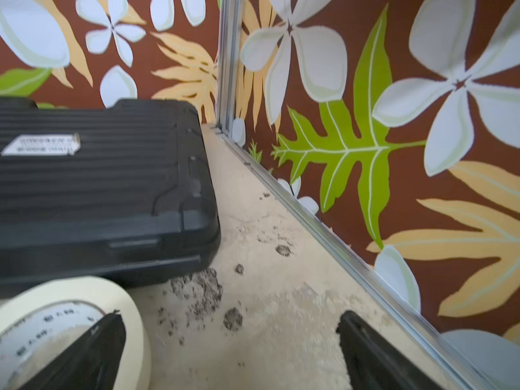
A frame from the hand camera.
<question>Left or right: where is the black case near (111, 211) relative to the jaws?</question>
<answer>Left, no doubt.</answer>
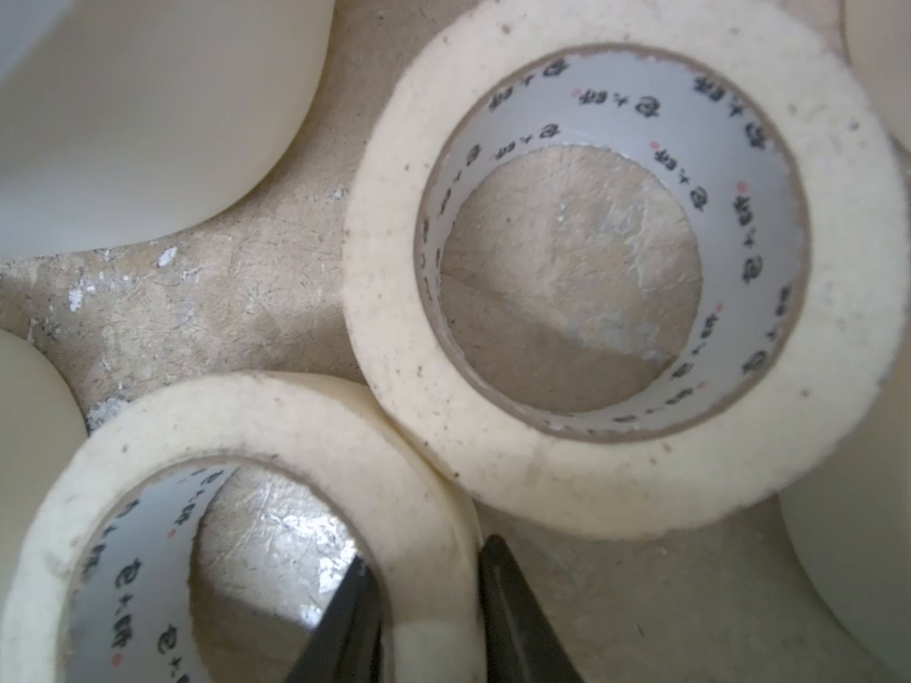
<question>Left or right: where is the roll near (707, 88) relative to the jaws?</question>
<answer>Right, no doubt.</answer>
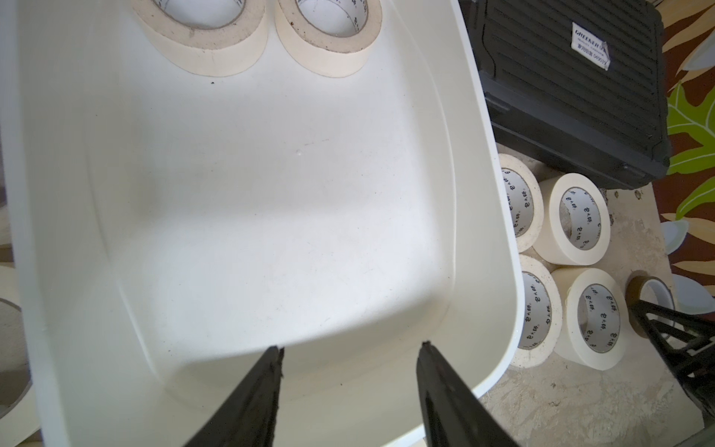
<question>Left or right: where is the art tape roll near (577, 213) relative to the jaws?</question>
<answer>Right, no doubt.</answer>
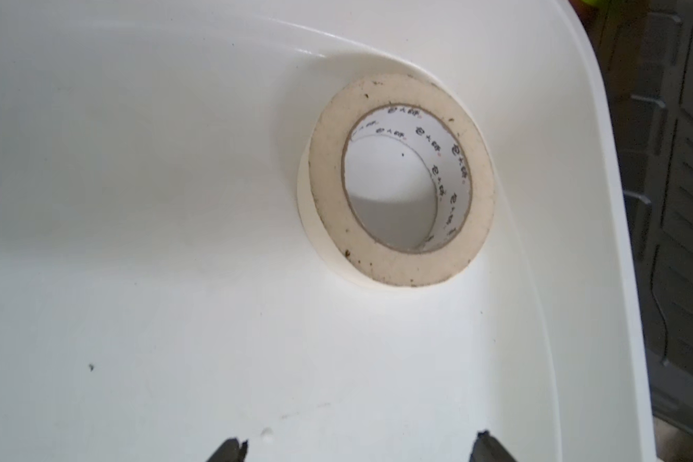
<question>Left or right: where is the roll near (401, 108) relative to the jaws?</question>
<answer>Right, no doubt.</answer>
